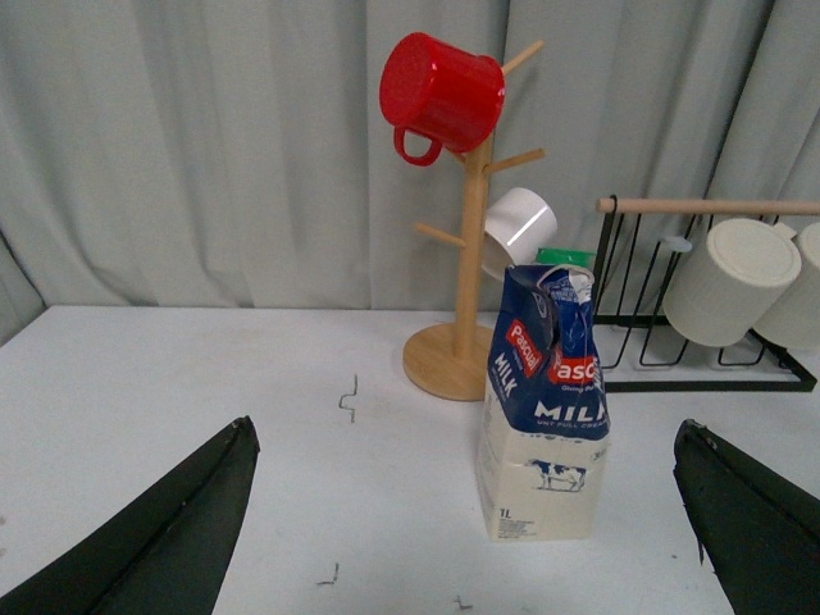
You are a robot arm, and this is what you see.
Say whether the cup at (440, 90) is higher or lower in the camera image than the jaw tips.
higher

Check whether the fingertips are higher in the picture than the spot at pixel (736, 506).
yes

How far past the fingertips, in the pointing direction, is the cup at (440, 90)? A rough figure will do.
approximately 30 centimetres

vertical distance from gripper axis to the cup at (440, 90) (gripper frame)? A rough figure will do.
3 centimetres up

